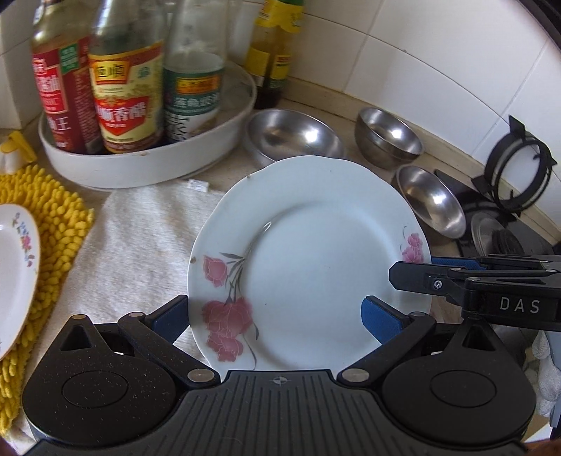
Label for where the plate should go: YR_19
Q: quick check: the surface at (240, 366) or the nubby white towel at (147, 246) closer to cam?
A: the surface at (240, 366)
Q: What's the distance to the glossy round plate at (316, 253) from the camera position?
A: about 163 millimeters
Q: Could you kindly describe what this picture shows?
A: A white plate with pink flowers is held up by a black gripper, with metal bowls, jars and a light towel on the counter behind it.
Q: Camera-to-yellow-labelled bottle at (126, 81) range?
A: about 147 millimeters
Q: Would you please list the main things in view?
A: Plates, metal bowls, jars, a bottle, towel, yellow cloth, black gripper
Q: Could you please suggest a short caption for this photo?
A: A black gripper holds a floral white plate above a kitchen counter.
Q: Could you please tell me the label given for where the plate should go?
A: YR_19
